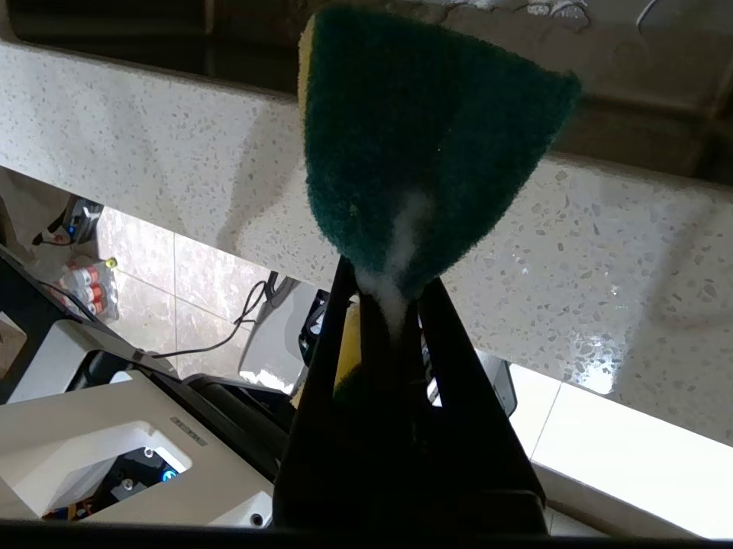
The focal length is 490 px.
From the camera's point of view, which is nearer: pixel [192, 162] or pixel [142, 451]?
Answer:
pixel [192, 162]
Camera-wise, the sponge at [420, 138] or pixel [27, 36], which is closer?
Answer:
sponge at [420, 138]
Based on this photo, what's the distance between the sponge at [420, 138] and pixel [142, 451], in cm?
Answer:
47.5
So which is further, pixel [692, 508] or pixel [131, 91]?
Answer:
pixel [692, 508]
